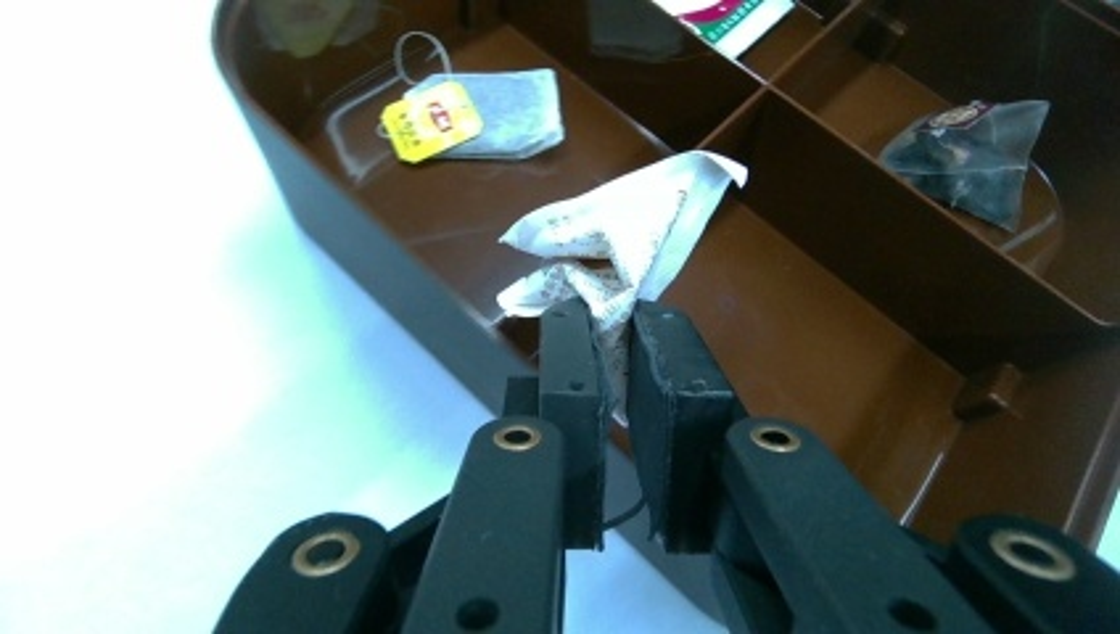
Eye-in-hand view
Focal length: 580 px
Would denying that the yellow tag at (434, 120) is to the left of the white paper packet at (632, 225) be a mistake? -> yes
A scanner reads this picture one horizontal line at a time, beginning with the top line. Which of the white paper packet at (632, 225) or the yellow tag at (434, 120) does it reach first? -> the yellow tag
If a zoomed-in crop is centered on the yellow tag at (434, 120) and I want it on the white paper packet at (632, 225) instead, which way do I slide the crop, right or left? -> right
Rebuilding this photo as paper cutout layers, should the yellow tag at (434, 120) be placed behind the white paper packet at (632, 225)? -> yes
